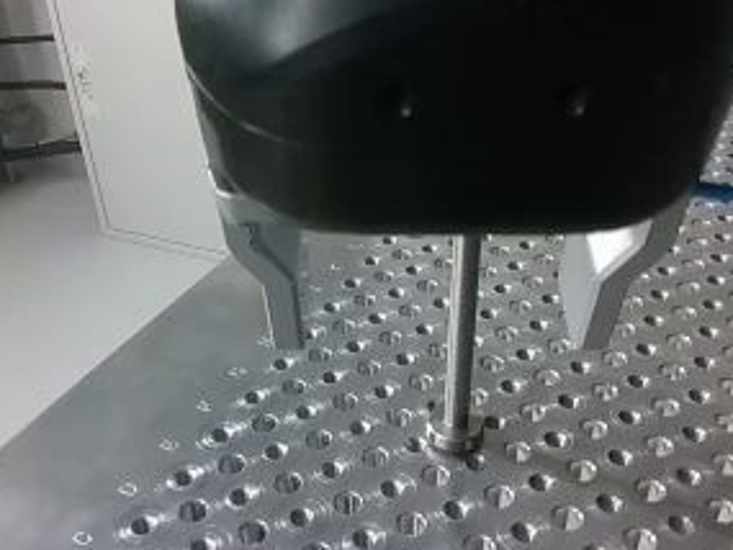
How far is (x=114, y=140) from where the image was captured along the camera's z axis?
161.8 centimetres

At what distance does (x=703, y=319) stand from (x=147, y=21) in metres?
1.329

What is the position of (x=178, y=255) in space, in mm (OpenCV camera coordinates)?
(-408, -42, 1708)

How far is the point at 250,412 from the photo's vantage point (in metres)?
0.265

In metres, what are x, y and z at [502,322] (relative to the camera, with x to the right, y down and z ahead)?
(0.054, 0.019, 0.310)

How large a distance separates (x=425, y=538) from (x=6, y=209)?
1.909 m

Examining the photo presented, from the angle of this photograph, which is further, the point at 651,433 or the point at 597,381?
the point at 597,381

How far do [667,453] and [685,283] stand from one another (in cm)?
10.7

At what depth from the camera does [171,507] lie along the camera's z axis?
0.231 m

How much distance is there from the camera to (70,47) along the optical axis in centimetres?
153.4

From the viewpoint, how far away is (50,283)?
162.5 centimetres

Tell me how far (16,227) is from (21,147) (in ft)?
0.841

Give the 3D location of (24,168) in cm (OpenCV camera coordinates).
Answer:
(-89.6, -28.0, 207.2)

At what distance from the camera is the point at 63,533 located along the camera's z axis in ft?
0.734

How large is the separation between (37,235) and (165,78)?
0.556m

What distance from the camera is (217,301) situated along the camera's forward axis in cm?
32.2

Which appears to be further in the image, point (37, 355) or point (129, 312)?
point (129, 312)

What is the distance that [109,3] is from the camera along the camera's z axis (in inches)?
56.74

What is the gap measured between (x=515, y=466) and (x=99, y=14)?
1.440 meters

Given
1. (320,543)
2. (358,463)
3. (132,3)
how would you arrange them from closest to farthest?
(320,543) → (358,463) → (132,3)

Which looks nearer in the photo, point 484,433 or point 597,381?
point 484,433

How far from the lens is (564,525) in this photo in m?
0.226

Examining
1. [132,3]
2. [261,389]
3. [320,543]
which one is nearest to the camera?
[320,543]
